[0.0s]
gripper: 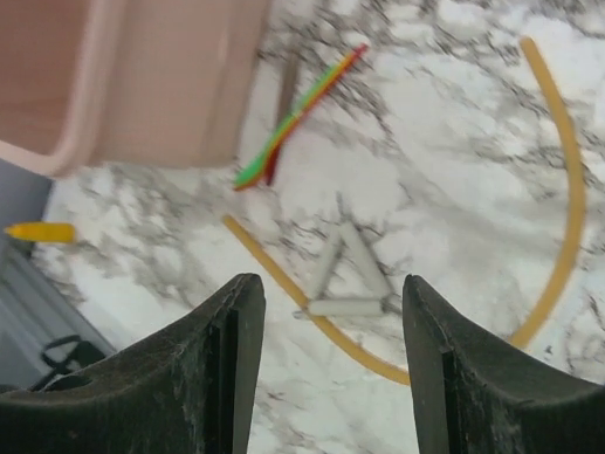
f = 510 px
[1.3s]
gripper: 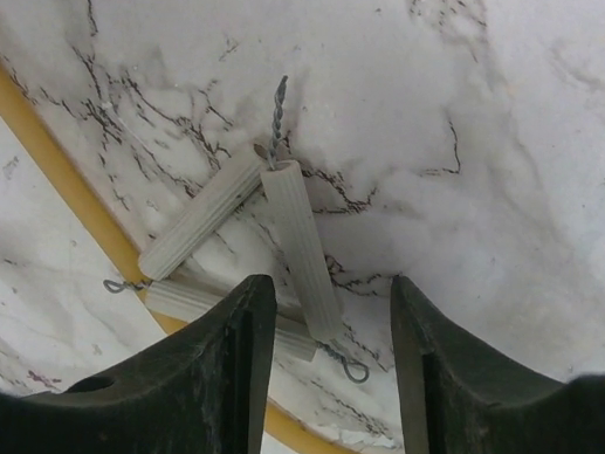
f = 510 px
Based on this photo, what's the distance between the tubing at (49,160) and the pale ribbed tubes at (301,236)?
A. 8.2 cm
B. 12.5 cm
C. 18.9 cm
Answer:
A.
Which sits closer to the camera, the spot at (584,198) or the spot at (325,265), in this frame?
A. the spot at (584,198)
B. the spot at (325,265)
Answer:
A.
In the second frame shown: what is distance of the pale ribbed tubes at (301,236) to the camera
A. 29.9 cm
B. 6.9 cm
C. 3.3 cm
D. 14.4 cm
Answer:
D.
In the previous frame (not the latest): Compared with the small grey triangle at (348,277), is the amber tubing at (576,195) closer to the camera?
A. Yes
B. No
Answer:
A.
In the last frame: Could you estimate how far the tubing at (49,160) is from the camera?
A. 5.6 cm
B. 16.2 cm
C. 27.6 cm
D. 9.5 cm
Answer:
B.
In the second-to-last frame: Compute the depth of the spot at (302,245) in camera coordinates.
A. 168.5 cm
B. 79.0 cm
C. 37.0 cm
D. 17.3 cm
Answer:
C.
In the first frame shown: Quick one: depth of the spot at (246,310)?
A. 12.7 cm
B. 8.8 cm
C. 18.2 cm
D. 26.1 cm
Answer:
A.
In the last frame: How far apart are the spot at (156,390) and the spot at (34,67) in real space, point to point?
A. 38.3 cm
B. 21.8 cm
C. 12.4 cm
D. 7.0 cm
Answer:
C.
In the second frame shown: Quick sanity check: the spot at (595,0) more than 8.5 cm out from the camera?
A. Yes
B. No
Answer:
A.
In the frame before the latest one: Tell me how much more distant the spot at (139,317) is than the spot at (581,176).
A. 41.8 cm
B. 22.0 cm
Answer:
B.
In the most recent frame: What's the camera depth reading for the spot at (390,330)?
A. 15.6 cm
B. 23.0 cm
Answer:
A.
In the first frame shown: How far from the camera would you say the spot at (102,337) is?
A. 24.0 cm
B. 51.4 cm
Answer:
B.
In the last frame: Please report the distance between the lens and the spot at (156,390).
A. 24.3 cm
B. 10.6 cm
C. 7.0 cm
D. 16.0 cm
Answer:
C.
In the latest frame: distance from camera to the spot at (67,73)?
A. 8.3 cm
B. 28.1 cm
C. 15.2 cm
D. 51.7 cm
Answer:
C.
